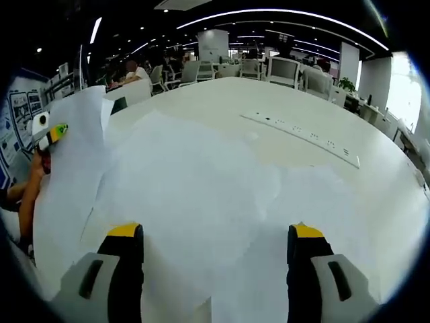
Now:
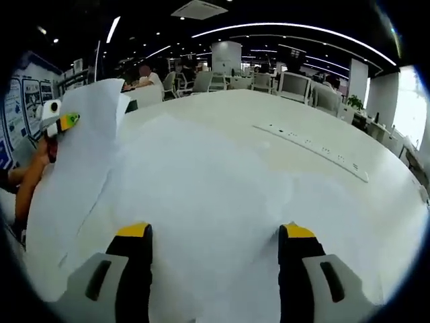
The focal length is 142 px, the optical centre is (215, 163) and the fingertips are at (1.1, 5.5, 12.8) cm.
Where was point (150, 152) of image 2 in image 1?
[140, 152]
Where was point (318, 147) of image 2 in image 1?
[307, 134]
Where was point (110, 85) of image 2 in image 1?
[93, 93]
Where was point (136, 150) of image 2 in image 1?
[127, 151]
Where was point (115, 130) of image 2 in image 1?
[102, 136]
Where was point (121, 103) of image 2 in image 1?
[104, 109]
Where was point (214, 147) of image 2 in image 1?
[202, 142]
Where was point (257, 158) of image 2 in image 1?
[245, 150]
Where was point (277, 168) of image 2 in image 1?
[265, 159]
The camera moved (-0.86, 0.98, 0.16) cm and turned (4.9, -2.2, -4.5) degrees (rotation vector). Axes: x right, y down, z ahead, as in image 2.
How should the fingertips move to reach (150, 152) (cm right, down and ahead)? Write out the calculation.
Same point in image 1: (140, 152)
Lens distortion: small
Without the rotation = (140, 152) rotated by (-4.9, 2.2, 4.5) degrees = (148, 159)
Shift in y = 159 - 152 = 7 px, too small to triangulate
Depth ≈ 22.5 cm
Right of the camera ≈ -11.2 cm
Down from the camera ≈ -1.9 cm
From the fingertips = (right, down, depth) - fingertips = (-11.2, -1.9, 22.5) - (1.1, 5.5, 12.8) = (-12.3, -7.4, 9.7) cm
If I closed now, would that point be between the fingertips? no
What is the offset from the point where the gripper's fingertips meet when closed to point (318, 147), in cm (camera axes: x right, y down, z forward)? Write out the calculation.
Same point in image 1: (307, 134)
Lens distortion: too large to triangulate
Depth ≈ 24.3 cm
Right of the camera ≈ 22.2 cm
Down from the camera ≈ -3.4 cm
From the fingertips = (right, down, depth) - fingertips = (22.2, -3.4, 24.3) - (1.1, 5.5, 12.8) = (21.1, -8.9, 11.5) cm
If I closed now, would that point be between the fingertips? no
